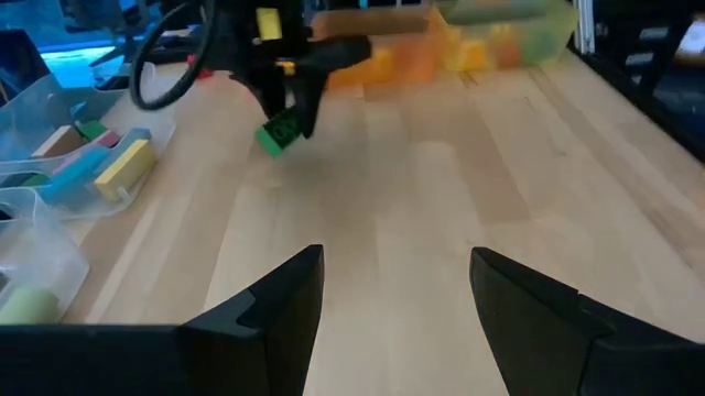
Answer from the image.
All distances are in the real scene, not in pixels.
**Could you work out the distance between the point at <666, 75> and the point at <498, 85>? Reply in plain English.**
The point at <498, 85> lies at a distance from the point at <666, 75> of about 43.2 cm.

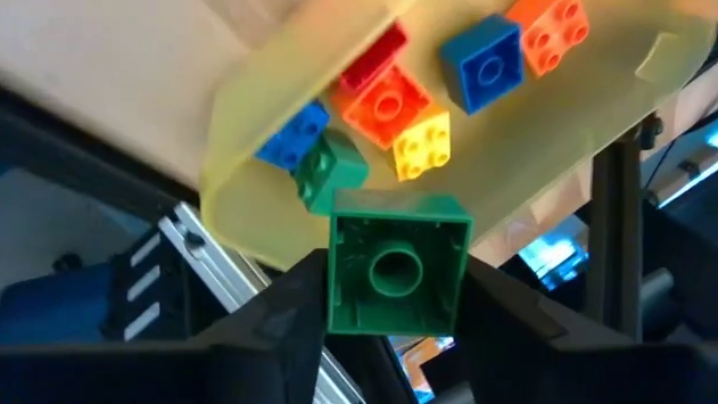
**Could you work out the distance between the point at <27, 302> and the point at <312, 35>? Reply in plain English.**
The point at <312, 35> lies at a distance from the point at <27, 302> of about 67.8 cm.

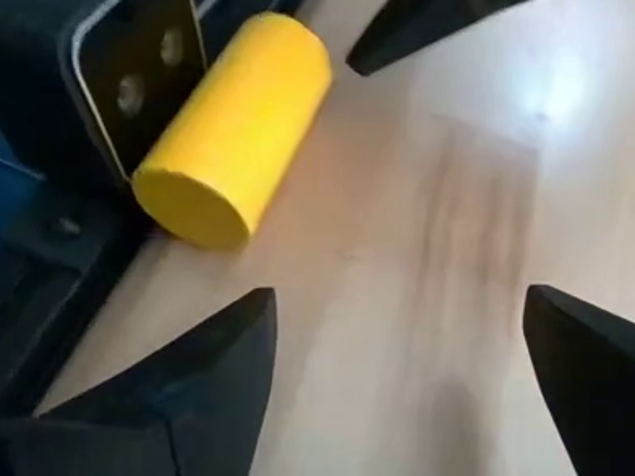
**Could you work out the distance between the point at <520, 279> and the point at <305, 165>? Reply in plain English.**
The point at <305, 165> lies at a distance from the point at <520, 279> of about 6.9 cm.

